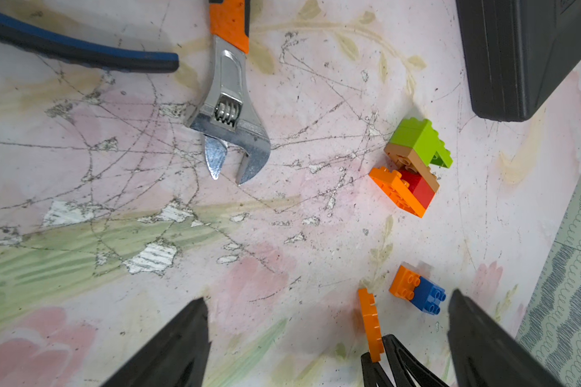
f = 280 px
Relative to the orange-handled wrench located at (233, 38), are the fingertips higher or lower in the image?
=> lower
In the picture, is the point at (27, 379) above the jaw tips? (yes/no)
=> no
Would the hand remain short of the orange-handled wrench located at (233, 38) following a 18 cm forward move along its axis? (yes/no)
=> no
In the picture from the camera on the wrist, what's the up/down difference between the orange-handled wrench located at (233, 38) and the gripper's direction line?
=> up by 7.1 cm
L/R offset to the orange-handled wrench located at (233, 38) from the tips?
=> left by 5.9 cm
